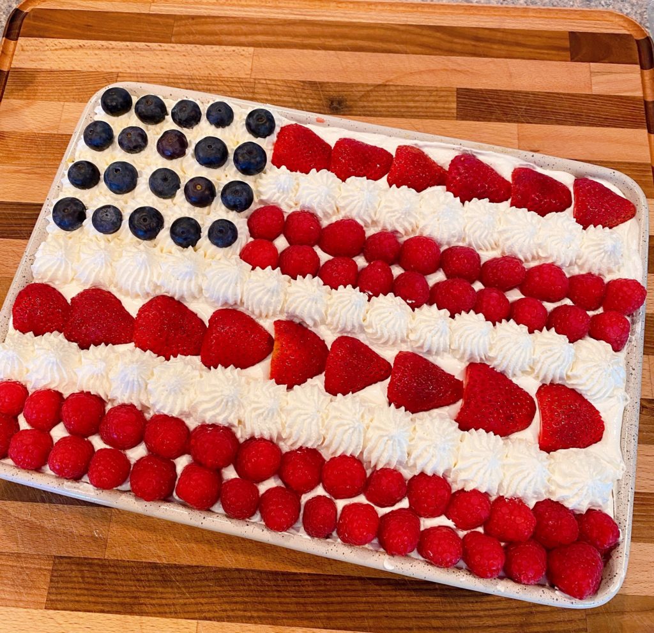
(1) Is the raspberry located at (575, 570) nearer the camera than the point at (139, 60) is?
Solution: Yes.
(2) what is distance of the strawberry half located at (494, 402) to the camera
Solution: Around 46.5 centimetres.
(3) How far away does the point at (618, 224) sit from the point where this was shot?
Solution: Around 51.4 centimetres.
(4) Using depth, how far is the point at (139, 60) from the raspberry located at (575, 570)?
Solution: Around 40.9 centimetres.
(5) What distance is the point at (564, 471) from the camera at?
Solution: Around 45.2 centimetres.
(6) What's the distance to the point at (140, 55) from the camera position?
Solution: Around 60.2 centimetres.
